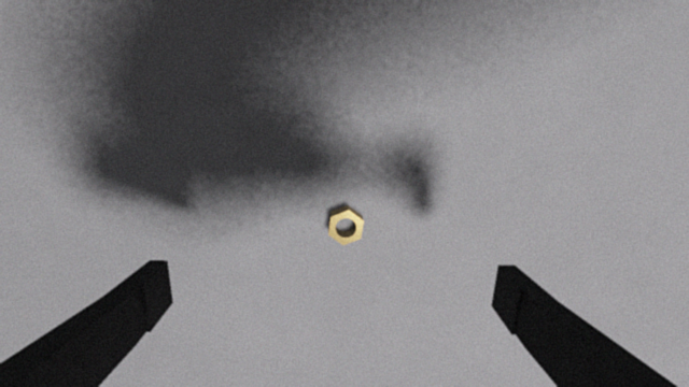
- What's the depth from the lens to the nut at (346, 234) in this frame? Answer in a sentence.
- The scene depth at the nut at (346, 234) is 175 mm.
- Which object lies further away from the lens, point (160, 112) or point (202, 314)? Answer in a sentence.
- Of point (160, 112) and point (202, 314), the more distant from the viewpoint is point (202, 314).
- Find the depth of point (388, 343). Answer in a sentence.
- The estimated depth of point (388, 343) from the camera is 199 mm.
